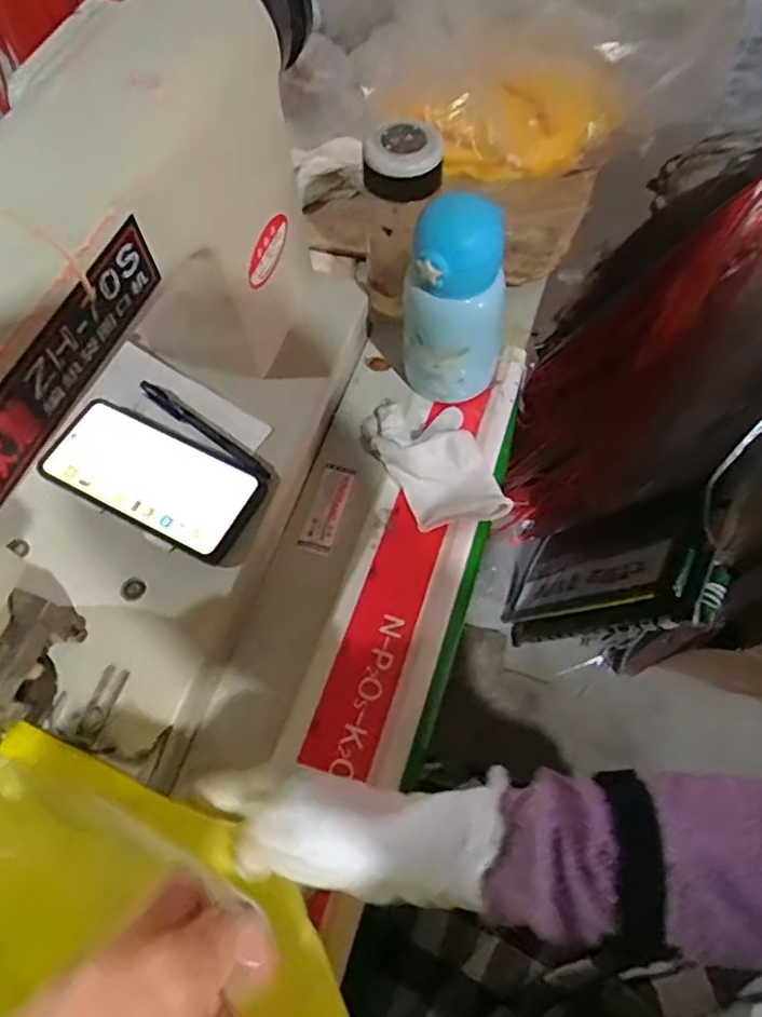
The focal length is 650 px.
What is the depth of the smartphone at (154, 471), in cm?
50.1
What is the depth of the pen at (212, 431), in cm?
52.4
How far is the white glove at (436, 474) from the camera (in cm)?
55.8
